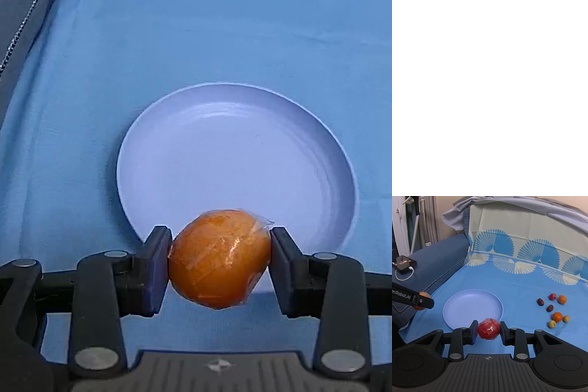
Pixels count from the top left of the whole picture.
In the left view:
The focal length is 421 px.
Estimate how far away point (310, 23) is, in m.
0.51
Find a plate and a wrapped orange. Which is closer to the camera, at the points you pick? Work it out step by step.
Plate: at (179, 142), depth ≈ 36.1 cm
Wrapped orange: at (219, 258), depth ≈ 12.6 cm
Comparison: 12.6 < 36.1
Closer: wrapped orange
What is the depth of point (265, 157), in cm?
36.8
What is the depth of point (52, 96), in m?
0.37
